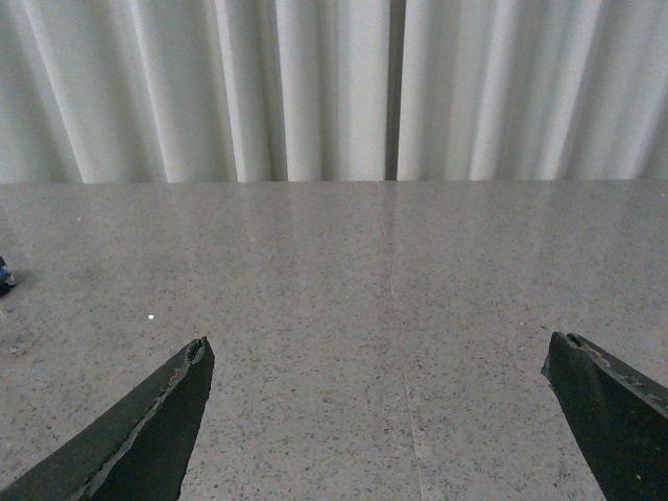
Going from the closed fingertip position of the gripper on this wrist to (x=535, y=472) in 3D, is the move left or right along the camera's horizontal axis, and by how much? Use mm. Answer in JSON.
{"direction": "right", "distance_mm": 112}

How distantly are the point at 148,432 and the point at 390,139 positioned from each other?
2.152ft

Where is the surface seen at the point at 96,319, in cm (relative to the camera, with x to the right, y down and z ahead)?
(-21.5, 5.8, 37.3)

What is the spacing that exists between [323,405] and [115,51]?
63.4cm

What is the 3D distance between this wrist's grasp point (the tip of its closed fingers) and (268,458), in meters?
0.191

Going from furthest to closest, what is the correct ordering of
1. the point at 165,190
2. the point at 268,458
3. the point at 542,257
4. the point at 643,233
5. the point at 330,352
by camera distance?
1. the point at 165,190
2. the point at 643,233
3. the point at 542,257
4. the point at 330,352
5. the point at 268,458

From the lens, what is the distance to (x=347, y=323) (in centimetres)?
36.5

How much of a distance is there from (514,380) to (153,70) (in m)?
0.615

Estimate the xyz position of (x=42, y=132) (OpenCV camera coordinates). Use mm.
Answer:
(-497, -210, 700)

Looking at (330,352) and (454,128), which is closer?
(330,352)

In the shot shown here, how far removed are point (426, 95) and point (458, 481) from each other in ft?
1.762

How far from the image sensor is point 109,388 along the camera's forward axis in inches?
11.91

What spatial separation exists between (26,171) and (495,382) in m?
0.807

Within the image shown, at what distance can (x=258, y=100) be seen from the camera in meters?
0.649

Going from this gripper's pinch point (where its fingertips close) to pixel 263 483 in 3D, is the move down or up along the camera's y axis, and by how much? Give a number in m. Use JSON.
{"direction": "down", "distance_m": 0.110}

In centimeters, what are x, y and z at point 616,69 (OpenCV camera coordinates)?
(41.8, -27.6, 61.1)

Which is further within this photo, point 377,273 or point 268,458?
point 377,273

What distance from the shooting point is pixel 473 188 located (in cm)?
64.4

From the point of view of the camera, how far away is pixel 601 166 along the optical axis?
2.251 ft

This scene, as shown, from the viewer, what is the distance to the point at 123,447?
0.213ft

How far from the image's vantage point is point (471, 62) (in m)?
0.611

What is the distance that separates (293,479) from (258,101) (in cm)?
56.0

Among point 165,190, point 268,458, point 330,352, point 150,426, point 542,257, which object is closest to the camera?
point 150,426

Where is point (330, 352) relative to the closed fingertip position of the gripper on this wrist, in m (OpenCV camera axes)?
(-0.011, 0.055, 0.233)

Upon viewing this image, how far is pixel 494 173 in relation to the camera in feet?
2.248

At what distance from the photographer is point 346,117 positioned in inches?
26.17
